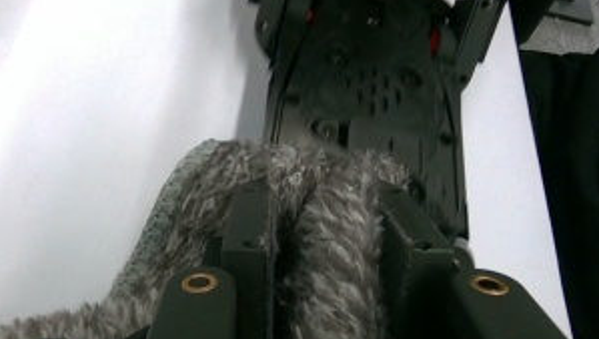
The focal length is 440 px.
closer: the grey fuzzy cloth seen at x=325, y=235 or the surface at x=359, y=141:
grey fuzzy cloth seen at x=325, y=235
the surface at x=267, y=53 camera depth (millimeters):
166
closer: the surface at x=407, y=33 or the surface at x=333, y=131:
surface at x=333, y=131
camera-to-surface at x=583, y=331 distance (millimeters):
250
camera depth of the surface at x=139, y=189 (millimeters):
152
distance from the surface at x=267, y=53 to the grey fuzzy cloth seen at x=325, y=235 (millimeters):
103
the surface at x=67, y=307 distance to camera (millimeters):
131
